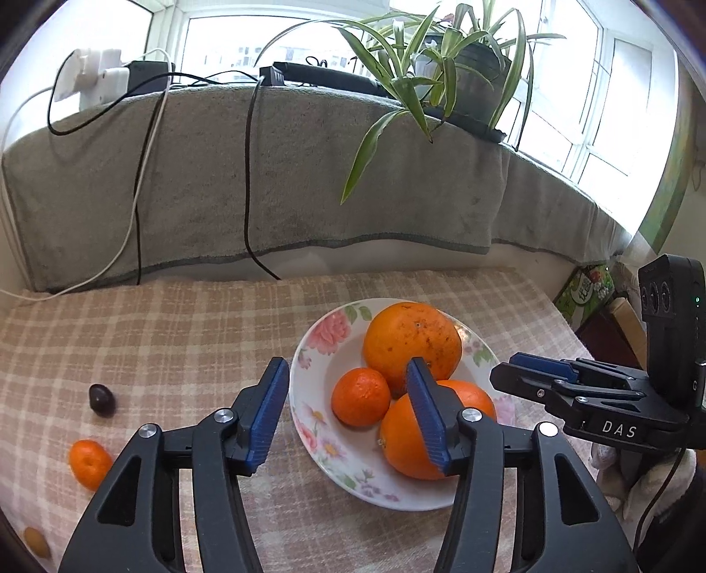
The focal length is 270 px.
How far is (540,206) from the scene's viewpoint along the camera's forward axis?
0.358m

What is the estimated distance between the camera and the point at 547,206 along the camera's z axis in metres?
0.364

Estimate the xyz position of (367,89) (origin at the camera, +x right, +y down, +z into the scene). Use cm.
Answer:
(2.8, -28.8, 30.3)

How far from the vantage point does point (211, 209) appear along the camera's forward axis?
0.767 feet

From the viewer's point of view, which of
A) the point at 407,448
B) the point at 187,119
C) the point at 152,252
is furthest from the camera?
the point at 152,252

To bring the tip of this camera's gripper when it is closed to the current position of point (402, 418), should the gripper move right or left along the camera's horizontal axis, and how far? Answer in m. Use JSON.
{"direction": "right", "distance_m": 0.031}

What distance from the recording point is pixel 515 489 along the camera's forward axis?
0.479 feet

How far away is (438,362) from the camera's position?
6.87 inches

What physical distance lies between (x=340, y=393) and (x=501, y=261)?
1.302ft

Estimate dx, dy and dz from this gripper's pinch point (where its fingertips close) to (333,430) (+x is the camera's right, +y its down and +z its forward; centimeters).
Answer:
(-0.9, 5.5, 3.1)

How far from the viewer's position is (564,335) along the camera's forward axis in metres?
0.315

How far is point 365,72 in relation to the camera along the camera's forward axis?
76.0 cm

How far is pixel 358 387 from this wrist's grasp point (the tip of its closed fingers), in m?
0.042

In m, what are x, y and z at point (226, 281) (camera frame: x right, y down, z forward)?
(-0.135, -0.013, 0.279)

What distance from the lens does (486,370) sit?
0.211 meters

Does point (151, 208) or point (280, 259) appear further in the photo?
point (280, 259)

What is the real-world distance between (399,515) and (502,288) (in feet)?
1.161

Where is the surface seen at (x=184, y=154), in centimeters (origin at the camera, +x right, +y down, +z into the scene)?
(-14.7, -12.5, 18.8)

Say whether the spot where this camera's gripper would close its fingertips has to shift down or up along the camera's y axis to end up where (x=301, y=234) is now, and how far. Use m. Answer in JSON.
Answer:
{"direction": "up", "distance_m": 0.099}

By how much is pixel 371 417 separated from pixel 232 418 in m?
0.108

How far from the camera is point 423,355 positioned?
174 mm

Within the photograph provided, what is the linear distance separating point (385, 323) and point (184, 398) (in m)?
0.164

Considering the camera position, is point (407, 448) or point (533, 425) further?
point (533, 425)

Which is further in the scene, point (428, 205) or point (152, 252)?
point (428, 205)

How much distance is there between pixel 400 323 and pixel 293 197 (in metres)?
0.163

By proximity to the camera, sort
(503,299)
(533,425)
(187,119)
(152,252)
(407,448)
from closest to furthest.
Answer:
(407,448) < (187,119) < (533,425) < (152,252) < (503,299)

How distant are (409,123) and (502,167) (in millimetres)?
147
